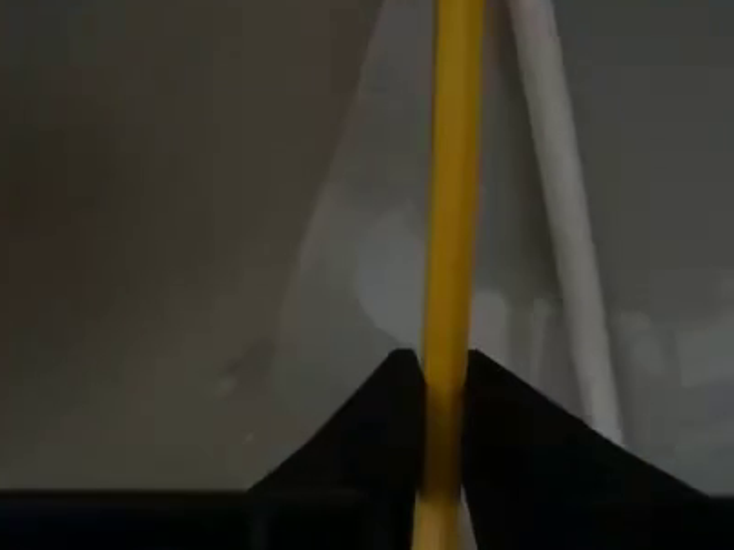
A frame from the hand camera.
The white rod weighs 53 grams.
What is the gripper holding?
It is holding a long, thin yellow stick.
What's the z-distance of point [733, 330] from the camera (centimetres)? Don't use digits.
eleven centimetres
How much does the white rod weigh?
The white rod weighs 53 grams.
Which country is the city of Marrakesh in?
Morocco
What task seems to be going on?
Picking up or placing an object
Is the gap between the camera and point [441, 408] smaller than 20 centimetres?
yes
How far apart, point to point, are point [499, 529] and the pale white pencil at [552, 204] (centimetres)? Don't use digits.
six centimetres
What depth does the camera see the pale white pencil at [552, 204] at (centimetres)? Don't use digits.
eleven centimetres
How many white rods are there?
There is one white rod.
